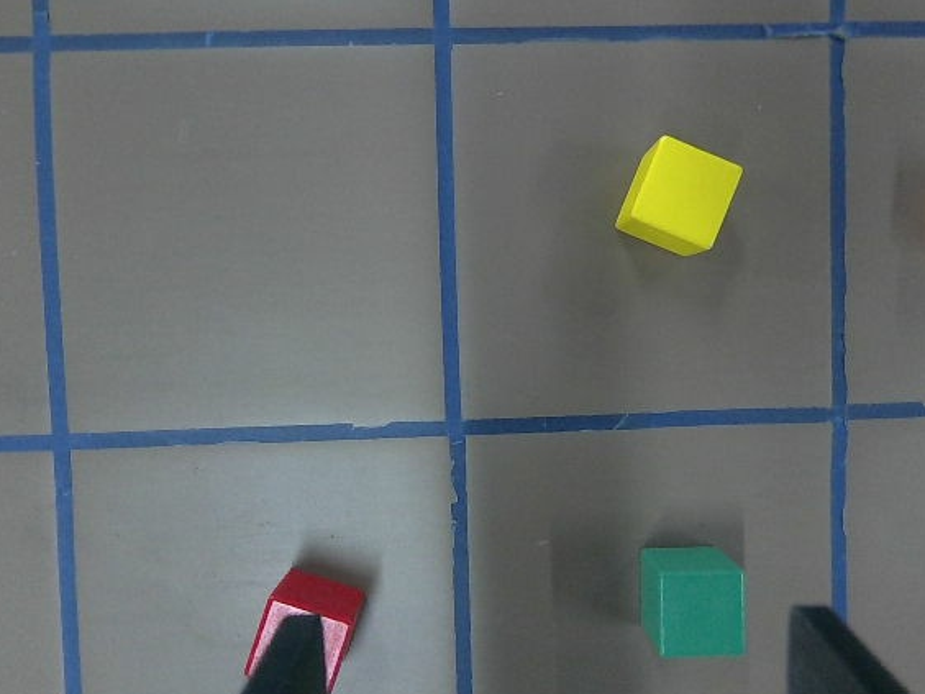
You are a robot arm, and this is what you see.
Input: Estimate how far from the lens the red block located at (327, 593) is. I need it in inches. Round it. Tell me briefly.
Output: The camera is 18 inches from the red block located at (327, 593).
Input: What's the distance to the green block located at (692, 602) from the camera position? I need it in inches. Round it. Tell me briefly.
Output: It's roughly 17 inches from the lens.
